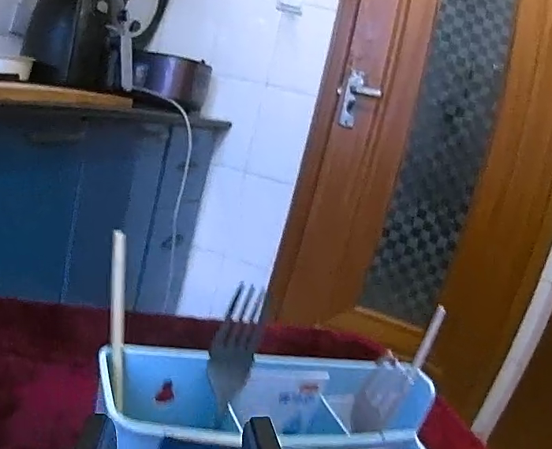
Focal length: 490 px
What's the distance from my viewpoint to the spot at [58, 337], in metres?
0.403 metres
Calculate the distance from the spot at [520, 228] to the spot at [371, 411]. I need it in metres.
1.382 metres
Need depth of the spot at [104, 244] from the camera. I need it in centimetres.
102.0 centimetres
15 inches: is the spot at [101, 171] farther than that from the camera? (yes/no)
yes
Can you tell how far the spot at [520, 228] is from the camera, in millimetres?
1444 millimetres
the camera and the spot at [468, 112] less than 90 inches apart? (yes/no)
yes
